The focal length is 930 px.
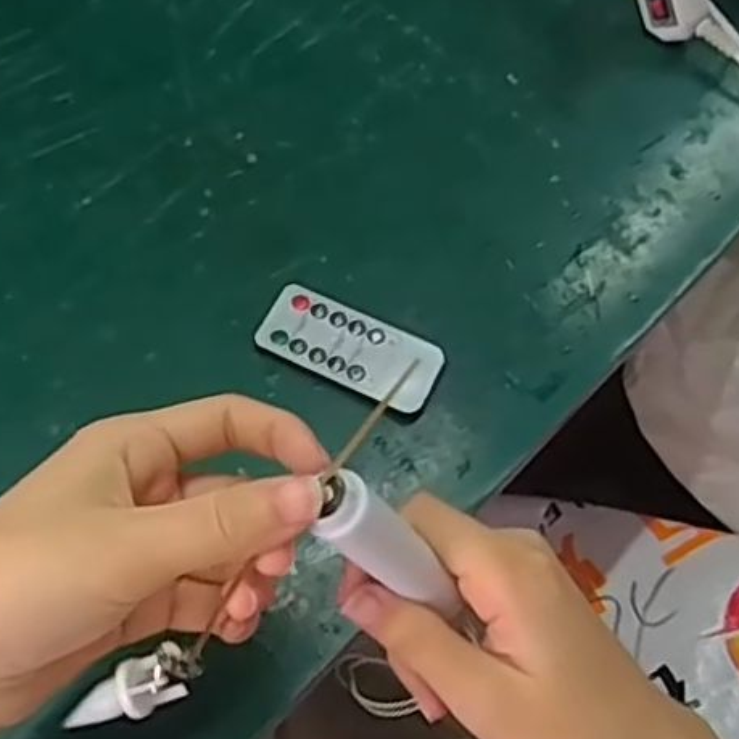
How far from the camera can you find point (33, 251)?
459mm

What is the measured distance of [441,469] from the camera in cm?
41.7

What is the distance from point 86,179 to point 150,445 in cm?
25.8

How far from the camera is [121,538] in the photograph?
0.232 metres

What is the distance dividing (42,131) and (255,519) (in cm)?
33.8

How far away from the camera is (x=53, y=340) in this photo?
432mm

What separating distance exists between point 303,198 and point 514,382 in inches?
5.63

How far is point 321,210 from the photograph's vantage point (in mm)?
476

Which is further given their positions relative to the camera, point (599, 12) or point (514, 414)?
point (599, 12)

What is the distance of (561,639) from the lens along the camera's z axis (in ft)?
0.953

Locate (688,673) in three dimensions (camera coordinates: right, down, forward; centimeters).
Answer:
(21.3, 20.4, 66.2)

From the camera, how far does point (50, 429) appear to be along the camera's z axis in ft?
1.347

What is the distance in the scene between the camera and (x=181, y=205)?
0.474m

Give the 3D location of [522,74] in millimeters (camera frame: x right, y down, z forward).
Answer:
(88, -172, 539)

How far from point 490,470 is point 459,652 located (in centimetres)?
13.1

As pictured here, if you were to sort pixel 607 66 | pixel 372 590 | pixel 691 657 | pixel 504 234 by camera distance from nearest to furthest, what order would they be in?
pixel 372 590 → pixel 504 234 → pixel 607 66 → pixel 691 657

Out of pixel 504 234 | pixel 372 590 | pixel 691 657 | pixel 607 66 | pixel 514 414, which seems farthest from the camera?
pixel 691 657

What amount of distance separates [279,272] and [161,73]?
154 mm

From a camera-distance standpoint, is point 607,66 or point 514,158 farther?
point 607,66

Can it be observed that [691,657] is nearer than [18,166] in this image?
No

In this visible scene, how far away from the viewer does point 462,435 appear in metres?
0.428

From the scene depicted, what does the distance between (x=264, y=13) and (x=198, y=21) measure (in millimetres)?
40

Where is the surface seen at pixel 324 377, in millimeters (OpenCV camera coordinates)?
(-22, 3, 429)
